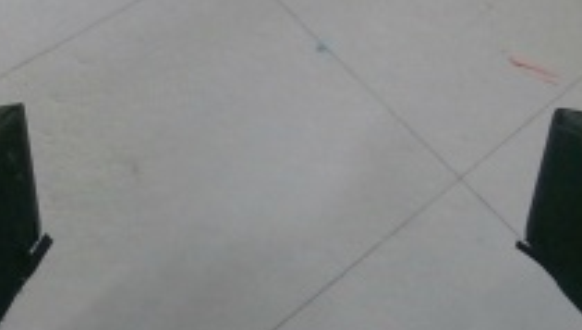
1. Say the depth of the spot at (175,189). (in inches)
approx. 5.5 in
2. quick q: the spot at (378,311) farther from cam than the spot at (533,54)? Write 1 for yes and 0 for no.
0
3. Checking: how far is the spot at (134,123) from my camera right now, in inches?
approx. 5.8 in
